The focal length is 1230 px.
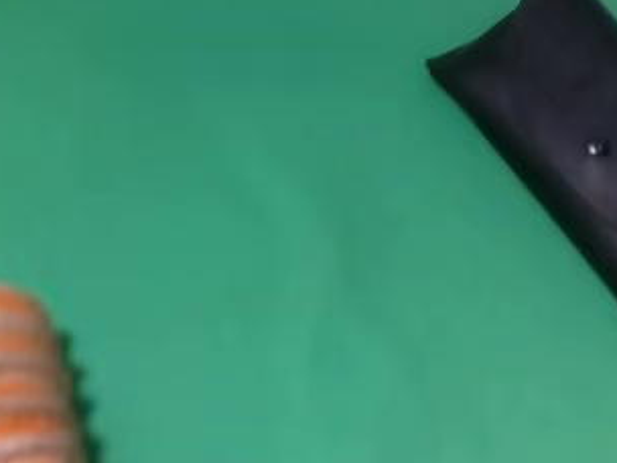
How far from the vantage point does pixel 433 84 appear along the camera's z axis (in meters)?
0.52

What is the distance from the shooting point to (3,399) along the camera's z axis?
35.9 centimetres

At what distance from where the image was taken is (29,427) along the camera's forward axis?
1.177 ft

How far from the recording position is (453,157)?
1.620 ft

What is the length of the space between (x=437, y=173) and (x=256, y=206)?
0.07 metres

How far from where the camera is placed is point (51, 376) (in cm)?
38.1

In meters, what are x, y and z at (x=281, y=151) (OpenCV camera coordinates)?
(-0.011, -0.032, 0.489)

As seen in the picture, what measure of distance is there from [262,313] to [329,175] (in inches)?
2.98

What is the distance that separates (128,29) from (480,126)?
157 millimetres

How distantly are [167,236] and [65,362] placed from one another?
0.07 meters

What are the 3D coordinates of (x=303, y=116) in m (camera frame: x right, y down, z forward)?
(-0.002, -0.047, 0.501)

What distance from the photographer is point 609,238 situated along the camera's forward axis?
16.70 inches

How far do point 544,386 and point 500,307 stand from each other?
0.113 ft

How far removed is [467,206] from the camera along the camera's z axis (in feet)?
1.56

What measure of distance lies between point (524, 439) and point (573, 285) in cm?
6.8

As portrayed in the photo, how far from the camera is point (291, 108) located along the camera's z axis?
504 millimetres

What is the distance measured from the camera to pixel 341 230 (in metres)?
0.47

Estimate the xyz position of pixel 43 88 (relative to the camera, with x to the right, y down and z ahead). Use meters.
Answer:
(-0.109, -0.059, 0.502)
